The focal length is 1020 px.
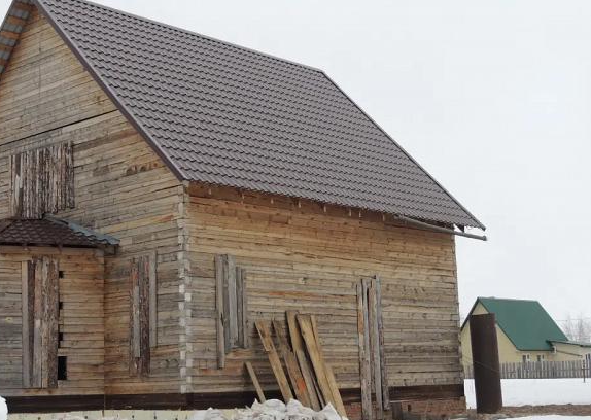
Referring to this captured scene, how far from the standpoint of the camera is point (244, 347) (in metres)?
19.9

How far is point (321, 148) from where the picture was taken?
24.7m

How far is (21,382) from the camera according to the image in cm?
1873

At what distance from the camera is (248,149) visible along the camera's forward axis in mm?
21731

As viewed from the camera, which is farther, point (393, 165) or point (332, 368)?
point (393, 165)

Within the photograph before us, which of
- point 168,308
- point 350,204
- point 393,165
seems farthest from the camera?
point 393,165

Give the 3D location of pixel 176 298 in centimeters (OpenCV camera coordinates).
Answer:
(-222, 165, 1903)

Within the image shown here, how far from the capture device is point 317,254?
22099mm

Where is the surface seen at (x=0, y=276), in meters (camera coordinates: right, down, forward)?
(-5.54, 1.25, 19.02)

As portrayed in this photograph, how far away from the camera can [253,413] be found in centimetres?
1805

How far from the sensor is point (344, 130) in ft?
88.5

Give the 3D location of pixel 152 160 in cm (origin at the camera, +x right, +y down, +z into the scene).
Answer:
(-279, -98, 1986)

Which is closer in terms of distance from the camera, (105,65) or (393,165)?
(105,65)

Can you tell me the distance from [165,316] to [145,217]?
6.66 ft

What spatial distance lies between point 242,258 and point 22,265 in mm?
4270

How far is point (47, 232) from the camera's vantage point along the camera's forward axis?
19942 mm

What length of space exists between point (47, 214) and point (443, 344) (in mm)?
10232

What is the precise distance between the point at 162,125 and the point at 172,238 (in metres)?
2.41

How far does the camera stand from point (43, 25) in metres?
22.5

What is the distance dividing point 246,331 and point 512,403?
15.9 meters

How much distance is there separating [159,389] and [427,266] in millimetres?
8762

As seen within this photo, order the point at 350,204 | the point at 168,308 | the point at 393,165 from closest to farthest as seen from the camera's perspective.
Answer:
the point at 168,308 < the point at 350,204 < the point at 393,165
